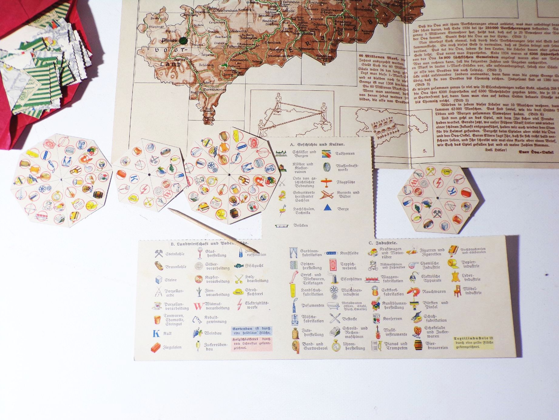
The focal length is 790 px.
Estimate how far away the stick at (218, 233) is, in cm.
49.6
